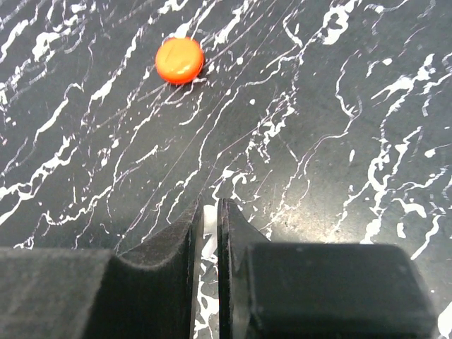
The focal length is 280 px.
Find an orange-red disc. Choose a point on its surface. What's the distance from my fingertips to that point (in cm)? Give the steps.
Where the fingertips would meet: at (211, 203), depth ≈ 14.9 cm
Orange-red disc: at (179, 58), depth ≈ 27.1 cm
Forward = object depth − fingertip depth = 27.1 − 14.9 = 12.2 cm
Right of the fingertips ≈ -3.8 cm
Down from the fingertips ≈ -12.8 cm
Total distance = √(forward² + right² + down²) = √(12.2² + (-3.8)² + (-12.8)²) = 18.1 cm
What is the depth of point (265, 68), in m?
0.272
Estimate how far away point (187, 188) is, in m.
0.258
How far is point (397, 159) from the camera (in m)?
0.226
